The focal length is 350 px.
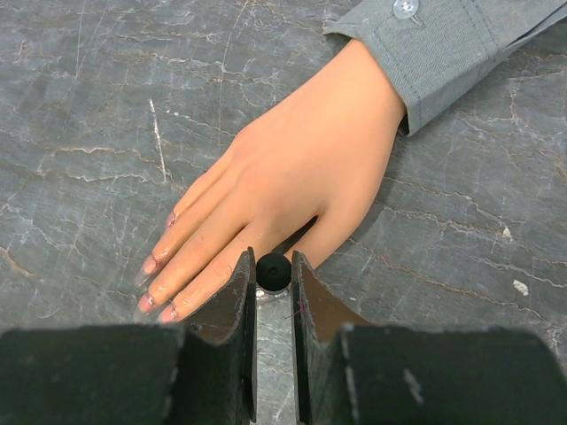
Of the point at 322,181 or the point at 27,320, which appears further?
the point at 27,320

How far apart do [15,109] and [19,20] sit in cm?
8.9

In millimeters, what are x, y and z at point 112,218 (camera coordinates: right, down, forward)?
(-114, 3, 232)

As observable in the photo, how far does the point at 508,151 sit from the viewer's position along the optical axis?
0.598ft

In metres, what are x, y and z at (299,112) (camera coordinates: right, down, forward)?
(0.009, -0.053, 0.181)

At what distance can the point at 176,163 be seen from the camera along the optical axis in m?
0.23

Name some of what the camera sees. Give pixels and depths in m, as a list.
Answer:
- round black brush cap (273, 270): 0.129 m

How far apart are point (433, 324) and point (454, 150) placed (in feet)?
0.31

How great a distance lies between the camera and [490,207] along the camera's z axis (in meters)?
0.18

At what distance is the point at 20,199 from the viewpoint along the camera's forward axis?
255 millimetres

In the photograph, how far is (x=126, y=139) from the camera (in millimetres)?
245

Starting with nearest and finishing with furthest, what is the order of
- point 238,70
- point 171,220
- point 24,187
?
point 171,220, point 238,70, point 24,187

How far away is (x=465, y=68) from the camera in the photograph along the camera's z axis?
0.527 ft

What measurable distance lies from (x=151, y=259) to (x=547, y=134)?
0.749 feet

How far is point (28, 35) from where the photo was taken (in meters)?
0.29

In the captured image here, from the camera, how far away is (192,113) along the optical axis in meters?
0.24

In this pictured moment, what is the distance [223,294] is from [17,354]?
0.220ft

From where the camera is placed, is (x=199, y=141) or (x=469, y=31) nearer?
(x=469, y=31)
